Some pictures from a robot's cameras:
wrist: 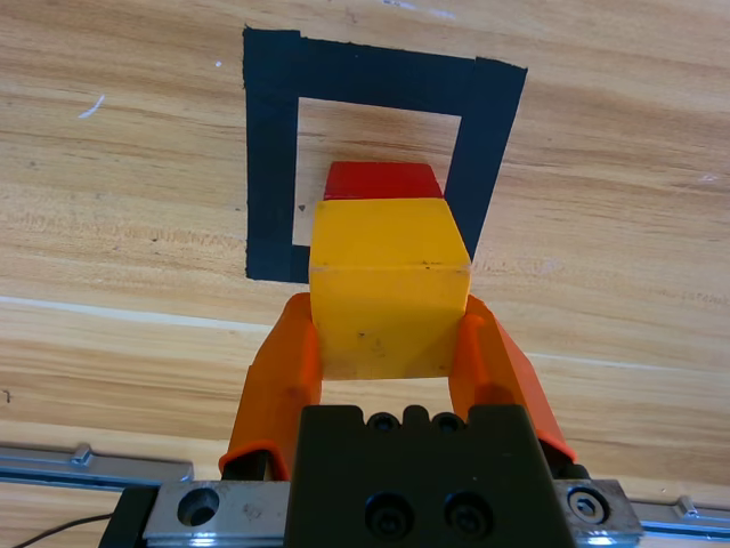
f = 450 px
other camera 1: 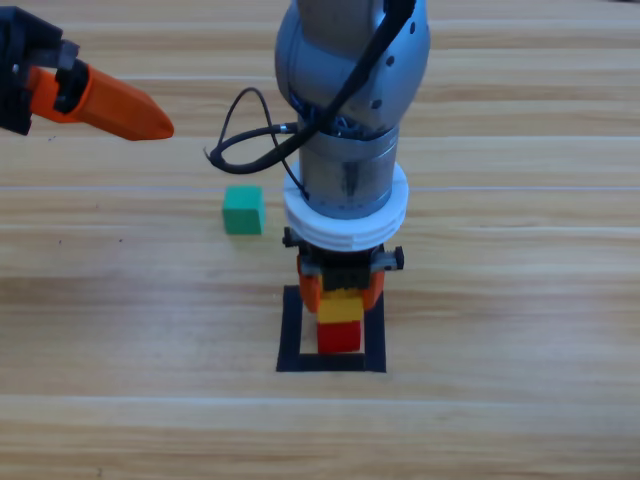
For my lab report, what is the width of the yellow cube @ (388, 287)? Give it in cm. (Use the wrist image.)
4.2
